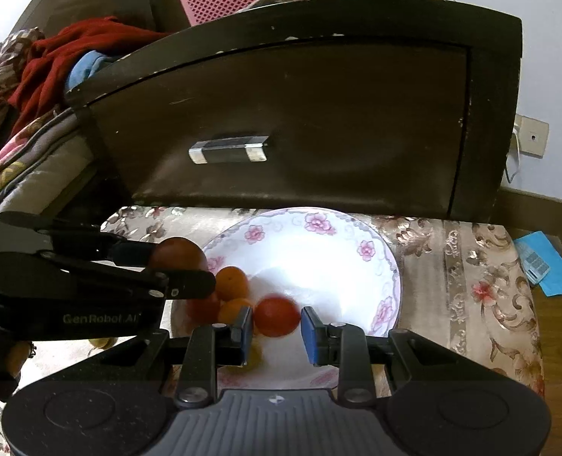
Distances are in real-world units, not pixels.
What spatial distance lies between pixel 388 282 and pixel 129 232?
0.346 m

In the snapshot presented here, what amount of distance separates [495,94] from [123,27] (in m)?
0.605

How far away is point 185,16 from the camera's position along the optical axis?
43.3 centimetres

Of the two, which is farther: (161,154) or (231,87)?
(161,154)

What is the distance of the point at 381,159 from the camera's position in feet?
0.788

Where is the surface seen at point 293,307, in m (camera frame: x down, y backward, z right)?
(0.058, -0.197, 0.009)

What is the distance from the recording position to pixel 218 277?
0.228 m

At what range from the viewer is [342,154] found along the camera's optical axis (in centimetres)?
25.2

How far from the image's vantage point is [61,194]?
354mm

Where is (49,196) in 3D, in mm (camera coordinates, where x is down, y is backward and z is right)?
(-57, -327, -363)

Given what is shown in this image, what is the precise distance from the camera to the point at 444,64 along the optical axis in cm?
16.2

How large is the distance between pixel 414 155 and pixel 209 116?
204 millimetres

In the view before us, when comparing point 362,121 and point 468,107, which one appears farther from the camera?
point 362,121

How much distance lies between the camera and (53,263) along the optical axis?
9.1 centimetres

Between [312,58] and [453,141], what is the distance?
138mm

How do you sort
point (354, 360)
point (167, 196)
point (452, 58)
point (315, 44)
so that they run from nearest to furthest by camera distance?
point (354, 360) → point (452, 58) → point (315, 44) → point (167, 196)

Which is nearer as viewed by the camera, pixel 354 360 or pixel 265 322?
pixel 354 360

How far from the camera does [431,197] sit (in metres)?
0.243

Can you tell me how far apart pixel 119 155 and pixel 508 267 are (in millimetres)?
496

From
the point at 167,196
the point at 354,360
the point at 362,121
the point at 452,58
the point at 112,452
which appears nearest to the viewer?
the point at 112,452

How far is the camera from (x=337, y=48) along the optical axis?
18.7 cm

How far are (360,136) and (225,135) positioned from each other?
138 millimetres

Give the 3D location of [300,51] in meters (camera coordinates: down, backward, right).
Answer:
(-0.146, -0.198, 0.016)
